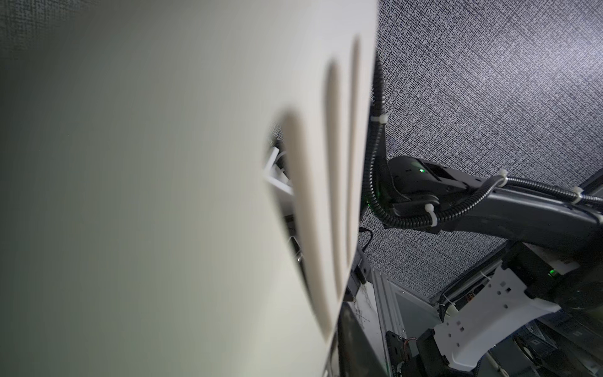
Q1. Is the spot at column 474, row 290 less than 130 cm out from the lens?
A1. Yep

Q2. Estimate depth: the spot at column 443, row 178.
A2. 23.6 cm

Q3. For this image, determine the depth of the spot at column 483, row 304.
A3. 35.7 cm

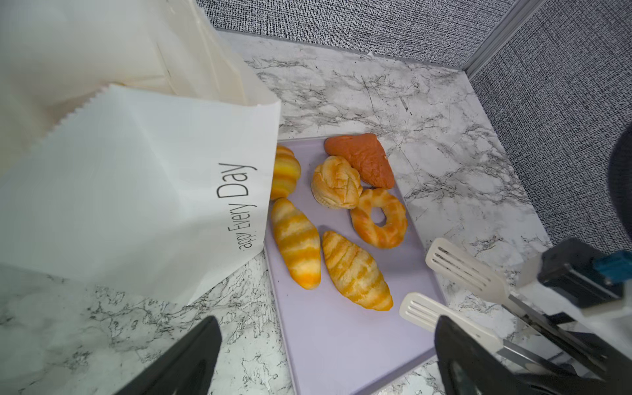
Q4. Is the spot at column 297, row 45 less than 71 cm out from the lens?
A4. Yep

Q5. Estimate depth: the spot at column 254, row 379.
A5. 27.0 cm

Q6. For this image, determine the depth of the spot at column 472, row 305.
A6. 39.7 cm

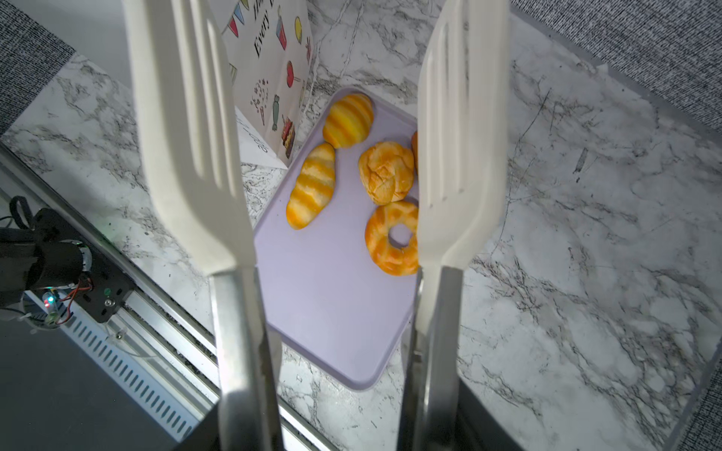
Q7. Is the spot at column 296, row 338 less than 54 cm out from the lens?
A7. Yep

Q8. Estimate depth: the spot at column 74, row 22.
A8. 17.2 cm

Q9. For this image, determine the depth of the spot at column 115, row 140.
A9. 43.0 cm

